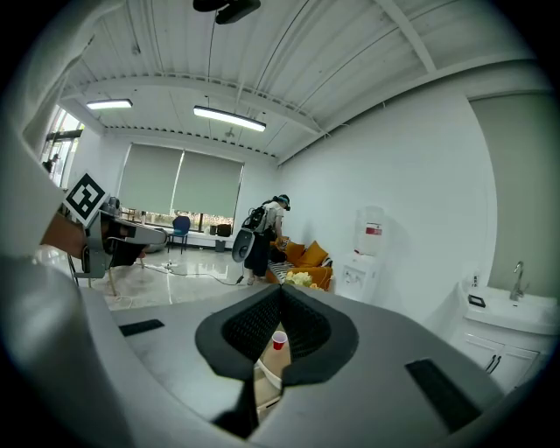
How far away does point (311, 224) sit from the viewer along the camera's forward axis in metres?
2.264

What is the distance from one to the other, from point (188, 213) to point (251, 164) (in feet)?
7.255

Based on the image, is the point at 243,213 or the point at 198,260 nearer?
the point at 198,260

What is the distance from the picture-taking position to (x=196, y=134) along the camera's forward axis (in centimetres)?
272.7

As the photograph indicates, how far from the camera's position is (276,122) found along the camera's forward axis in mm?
2194

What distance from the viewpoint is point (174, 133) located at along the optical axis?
2542mm

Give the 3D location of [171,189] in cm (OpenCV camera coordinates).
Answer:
(-293.4, -79.4, 289.0)

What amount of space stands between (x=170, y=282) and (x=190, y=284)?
0.963ft

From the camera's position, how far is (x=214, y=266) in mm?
2326

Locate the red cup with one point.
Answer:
(278, 340)

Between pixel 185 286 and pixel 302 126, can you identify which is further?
pixel 302 126

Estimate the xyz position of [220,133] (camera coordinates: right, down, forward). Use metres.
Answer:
(-1.456, -2.063, 2.705)

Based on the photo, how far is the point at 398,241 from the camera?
101.1 centimetres

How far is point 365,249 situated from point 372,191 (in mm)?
692

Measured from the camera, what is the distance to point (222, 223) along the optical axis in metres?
3.547

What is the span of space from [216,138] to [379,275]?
4214 millimetres

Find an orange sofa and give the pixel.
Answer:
(306,258)

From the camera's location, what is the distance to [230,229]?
353.5cm
